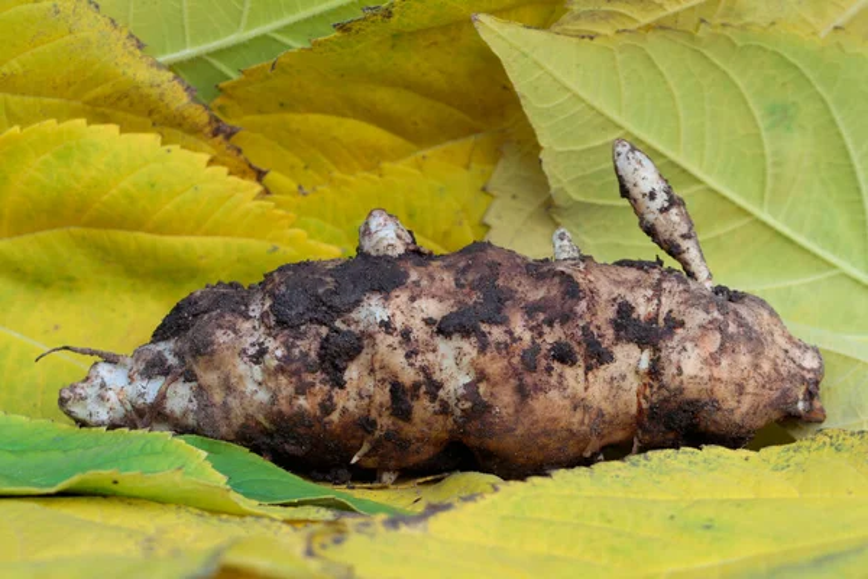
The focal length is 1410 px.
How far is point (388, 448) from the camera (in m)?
0.195
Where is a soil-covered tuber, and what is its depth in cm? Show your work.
Position in the image: (465, 355)
Endpoints: (65, 390), (812, 349)
Apparent size = √((812 - 65)² + (390 - 349)²) = 748 px
Actual size ≈ 10.3 cm
Depth = focal length × actual size / apparent size = 1410 × 10.3 / 748 = 19.4 cm
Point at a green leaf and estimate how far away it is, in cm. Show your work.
Position in the image: (275, 481)
Endpoints: (180, 437), (394, 513)
Apparent size = √((394 - 180)² + (513 - 437)²) = 227 px
Actual size ≈ 2.9 cm
Depth = focal length × actual size / apparent size = 1410 × 2.9 / 227 = 18.0 cm
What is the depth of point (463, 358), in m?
0.190
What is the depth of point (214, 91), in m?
0.236
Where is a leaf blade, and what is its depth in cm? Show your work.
Position in the image: (718, 159)
Endpoints: (483, 18), (865, 269)
Apparent size = √((865 - 483)² + (269 - 18)²) = 457 px
Actual size ≈ 7.2 cm
Depth = focal length × actual size / apparent size = 1410 × 7.2 / 457 = 22.2 cm
